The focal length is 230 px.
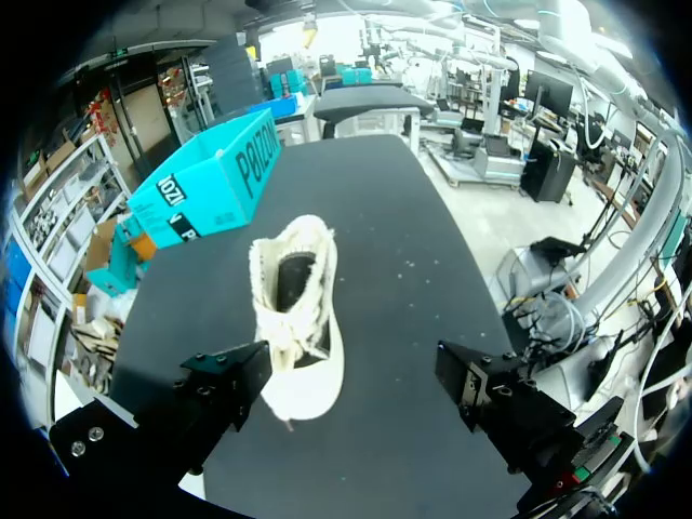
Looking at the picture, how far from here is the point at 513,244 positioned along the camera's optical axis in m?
1.258

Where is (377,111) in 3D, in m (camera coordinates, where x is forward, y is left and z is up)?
(1.070, -0.142, 0.863)

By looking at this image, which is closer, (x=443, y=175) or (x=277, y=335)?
(x=277, y=335)

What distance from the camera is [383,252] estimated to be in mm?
338

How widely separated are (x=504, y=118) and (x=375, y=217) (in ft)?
8.043

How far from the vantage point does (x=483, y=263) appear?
1182mm

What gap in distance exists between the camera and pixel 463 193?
1.631 meters

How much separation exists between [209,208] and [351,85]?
2.743 m

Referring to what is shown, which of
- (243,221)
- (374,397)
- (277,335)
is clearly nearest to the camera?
(277,335)

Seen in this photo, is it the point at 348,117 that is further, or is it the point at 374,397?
the point at 348,117

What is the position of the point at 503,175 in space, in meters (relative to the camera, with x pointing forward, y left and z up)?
(1.566, -1.314, 0.785)

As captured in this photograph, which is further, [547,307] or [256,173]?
[547,307]

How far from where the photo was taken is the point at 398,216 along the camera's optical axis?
0.387 meters

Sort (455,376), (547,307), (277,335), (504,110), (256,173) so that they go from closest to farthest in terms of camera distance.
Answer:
1. (455,376)
2. (277,335)
3. (256,173)
4. (547,307)
5. (504,110)

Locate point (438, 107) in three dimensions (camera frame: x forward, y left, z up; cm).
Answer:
(244.8, -118.8, 219.0)

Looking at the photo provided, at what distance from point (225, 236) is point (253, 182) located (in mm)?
132

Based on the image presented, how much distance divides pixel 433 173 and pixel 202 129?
3.371 metres

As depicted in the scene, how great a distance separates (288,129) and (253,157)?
3.198ft

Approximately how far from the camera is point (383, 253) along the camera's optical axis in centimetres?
33.7

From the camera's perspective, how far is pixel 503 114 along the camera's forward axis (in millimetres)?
1447

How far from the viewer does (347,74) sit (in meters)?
2.043

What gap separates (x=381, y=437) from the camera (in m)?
0.185

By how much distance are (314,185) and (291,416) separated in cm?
44.1
